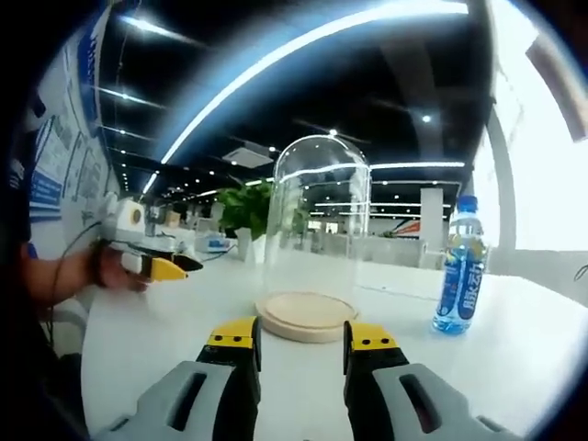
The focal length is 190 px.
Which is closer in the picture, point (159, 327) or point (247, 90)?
point (159, 327)

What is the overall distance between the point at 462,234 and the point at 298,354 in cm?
26.7

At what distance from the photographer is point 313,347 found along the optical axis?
19.1 centimetres

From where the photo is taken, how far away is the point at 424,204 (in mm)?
4188

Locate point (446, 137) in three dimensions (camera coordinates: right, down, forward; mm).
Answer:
(2649, -1615, 2542)

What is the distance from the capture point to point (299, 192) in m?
0.242

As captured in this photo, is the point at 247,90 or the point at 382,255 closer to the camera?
the point at 382,255

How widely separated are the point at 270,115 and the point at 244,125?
0.590 metres

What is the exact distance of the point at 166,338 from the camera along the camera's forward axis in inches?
5.73

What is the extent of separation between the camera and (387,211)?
4801 mm

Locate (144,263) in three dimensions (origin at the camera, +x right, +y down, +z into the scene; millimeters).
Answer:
(-180, 43, 166)

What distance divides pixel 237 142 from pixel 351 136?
2.322 meters

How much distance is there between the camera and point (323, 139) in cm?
25.2

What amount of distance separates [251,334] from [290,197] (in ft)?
0.609

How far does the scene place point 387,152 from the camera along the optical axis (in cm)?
353.3

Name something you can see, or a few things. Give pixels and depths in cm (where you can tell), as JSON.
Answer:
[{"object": "glass cover", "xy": [317, 230]}, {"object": "desk", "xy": [514, 340]}, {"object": "Mizone bottle", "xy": [458, 266], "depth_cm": 20.5}]

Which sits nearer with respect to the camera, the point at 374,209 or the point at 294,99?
the point at 294,99

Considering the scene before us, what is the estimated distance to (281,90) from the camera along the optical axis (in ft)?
7.638
